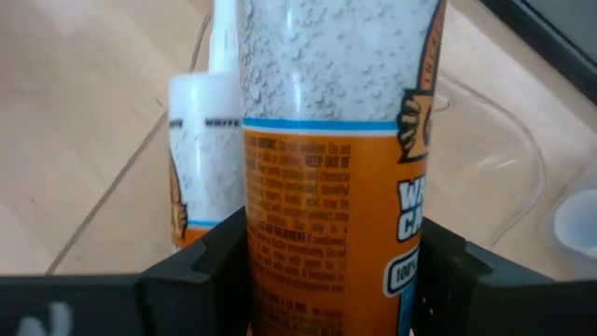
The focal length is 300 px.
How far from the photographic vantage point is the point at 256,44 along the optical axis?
0.062 m

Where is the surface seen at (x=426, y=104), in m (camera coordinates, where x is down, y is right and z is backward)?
(-0.014, 0.027, -0.063)

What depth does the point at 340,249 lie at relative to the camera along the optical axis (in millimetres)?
62

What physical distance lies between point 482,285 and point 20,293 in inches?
2.76

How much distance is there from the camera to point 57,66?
0.225 m

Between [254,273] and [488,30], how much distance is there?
1.196ft

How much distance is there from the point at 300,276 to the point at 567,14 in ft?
1.397

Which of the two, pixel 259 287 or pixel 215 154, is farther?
pixel 215 154

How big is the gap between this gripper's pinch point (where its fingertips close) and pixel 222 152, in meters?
0.049

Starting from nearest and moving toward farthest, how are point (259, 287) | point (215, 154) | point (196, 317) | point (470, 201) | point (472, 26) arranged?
point (196, 317) < point (259, 287) < point (215, 154) < point (470, 201) < point (472, 26)

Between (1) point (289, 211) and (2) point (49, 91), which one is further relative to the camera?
(2) point (49, 91)

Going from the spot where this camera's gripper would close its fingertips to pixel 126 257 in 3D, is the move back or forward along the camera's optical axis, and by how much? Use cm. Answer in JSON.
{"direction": "forward", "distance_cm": 8.9}

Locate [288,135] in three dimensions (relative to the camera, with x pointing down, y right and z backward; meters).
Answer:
(-0.007, -0.002, -0.060)

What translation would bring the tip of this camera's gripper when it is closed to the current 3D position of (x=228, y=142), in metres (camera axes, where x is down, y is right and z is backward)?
(-0.029, -0.039, -0.011)

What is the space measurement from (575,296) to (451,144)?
0.835 feet

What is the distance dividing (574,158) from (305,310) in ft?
1.155

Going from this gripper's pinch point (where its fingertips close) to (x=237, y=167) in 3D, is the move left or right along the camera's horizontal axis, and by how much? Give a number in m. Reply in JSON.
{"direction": "left", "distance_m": 0.035}

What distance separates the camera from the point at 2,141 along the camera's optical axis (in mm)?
204

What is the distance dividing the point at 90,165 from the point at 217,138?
0.145 meters

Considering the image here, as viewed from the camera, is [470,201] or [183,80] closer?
[183,80]

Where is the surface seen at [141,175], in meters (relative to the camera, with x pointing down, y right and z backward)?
(0.004, -0.112, -0.214)

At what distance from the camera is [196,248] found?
0.068m

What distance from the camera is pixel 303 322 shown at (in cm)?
6.6

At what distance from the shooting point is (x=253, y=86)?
65 mm

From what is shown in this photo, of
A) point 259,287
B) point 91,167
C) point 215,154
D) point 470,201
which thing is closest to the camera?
point 259,287

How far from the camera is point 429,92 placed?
0.064m

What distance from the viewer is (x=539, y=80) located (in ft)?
1.018
